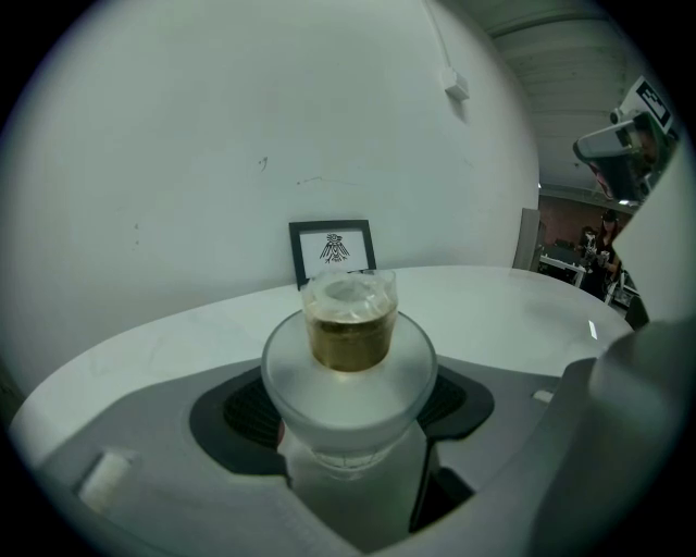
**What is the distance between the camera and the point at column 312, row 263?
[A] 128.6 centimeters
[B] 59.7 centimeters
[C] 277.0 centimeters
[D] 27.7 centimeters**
[D] 27.7 centimeters

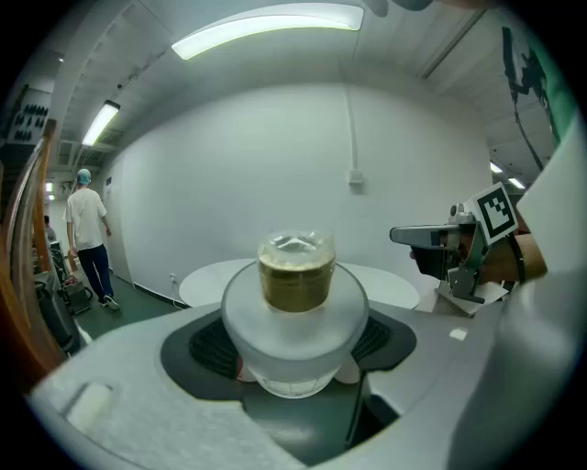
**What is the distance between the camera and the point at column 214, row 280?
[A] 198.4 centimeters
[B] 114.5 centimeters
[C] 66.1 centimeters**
[C] 66.1 centimeters

